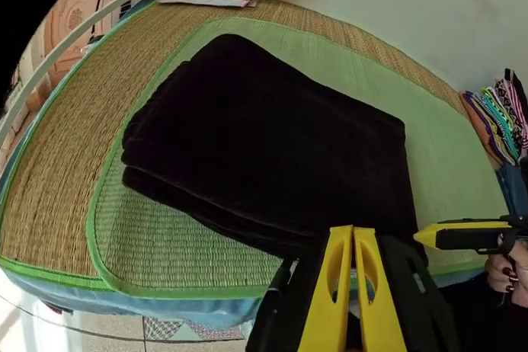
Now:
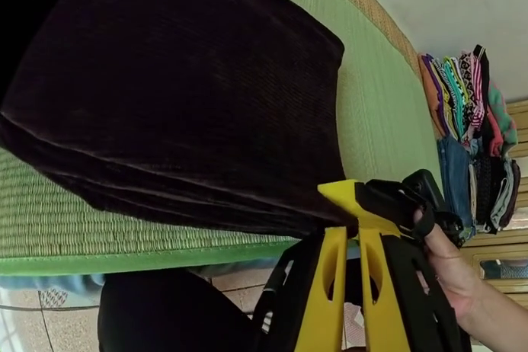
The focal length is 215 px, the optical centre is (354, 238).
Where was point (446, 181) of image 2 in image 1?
[512, 207]
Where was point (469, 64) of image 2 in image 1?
[505, 90]
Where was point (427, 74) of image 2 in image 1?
[472, 110]
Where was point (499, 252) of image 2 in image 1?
out of view
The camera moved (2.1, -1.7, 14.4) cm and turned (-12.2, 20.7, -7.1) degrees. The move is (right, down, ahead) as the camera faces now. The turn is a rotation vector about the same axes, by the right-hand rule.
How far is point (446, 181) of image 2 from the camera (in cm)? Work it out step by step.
In image 1: (512, 207)
Lens distortion: too large to triangulate
Depth by eye ≈ 106.3 cm
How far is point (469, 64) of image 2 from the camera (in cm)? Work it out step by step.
In image 1: (505, 90)
Lens distortion: too large to triangulate
Depth by eye ≈ 96.9 cm
